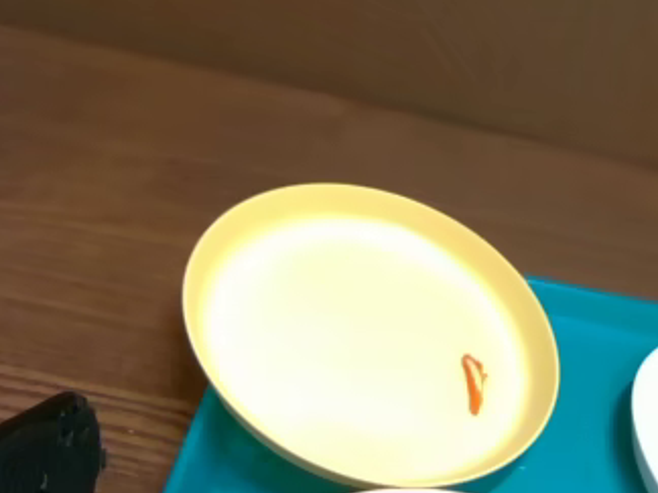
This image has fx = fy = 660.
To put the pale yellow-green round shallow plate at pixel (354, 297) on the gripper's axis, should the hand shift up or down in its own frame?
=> down
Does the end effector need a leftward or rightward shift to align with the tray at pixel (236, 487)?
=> left
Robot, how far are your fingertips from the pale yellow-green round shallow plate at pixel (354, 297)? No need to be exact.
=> 257mm
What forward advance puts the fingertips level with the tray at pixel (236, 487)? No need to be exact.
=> 110mm
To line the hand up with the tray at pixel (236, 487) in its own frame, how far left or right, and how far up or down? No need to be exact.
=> left by 70mm, down by 144mm
